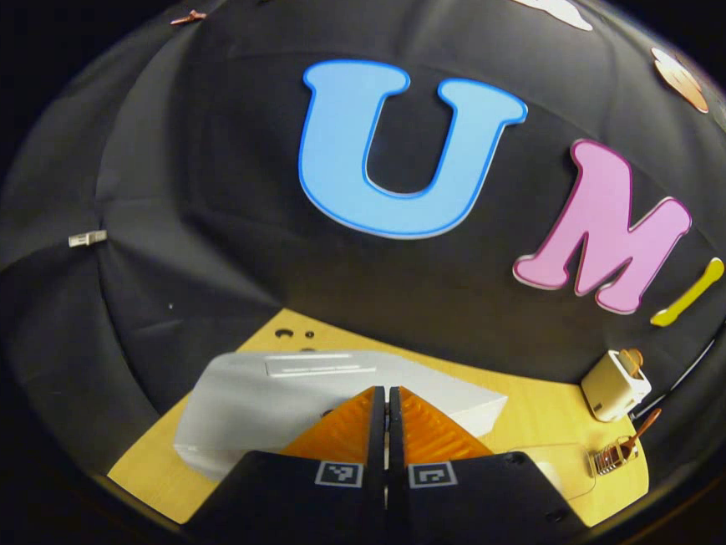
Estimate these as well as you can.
Prompt: Judge whether the point at 173,221 lies more than 9.3 inches away from the camera. Reply YES or NO.
Response: YES

Prompt: How far from the point at 173,221 is the point at 461,123, in inches?
Response: ~25.3 inches

Prompt: In terms of depth, which comes first from the camera: the point at 358,127 or the point at 292,418?
Response: The point at 292,418

Prompt: What distance separates the point at 461,123 from the camera, in inches?
Response: ~11.9 inches

Prompt: whether the point at 567,198 is farther from the viewer than the point at 494,359
Reply YES or NO.
Response: NO

Prompt: For this image, determine the depth of the point at 403,342. Use inches.
Response: ~23.7 inches

